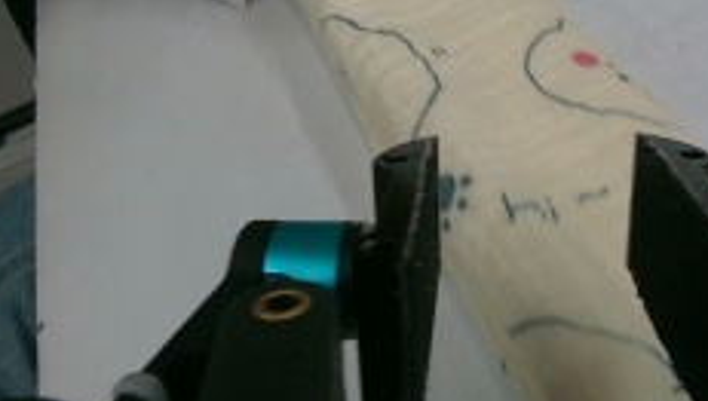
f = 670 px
Prompt: How far off is the surface at [580, 252] from whoever took this picture (cm)?
Response: Approximately 13.4 centimetres

Prompt: How far away from the viewer does the surface at [620, 255] sit (cm)?
Response: Approximately 13.1 centimetres

Prompt: If you stretched a string from the surface at [206, 353] straight to the cloth near [464, 32], how long would it be (cm)?
Response: Approximately 16.4 centimetres

Prompt: Estimate how far from the lens the cloth near [464, 32] is. Measure in cm.
Response: Approximately 20.9 centimetres

Prompt: In this image, which is closer: the surface at [4, 50] or the surface at [41, 99]?
Response: The surface at [41, 99]

Prompt: Distance of the surface at [580, 252] relative to the surface at [41, 99] (cm)?
Response: Approximately 26.0 centimetres

Prompt: From this vantage point, how far off is the surface at [10, 335] (cm)?
Response: Approximately 34.9 centimetres

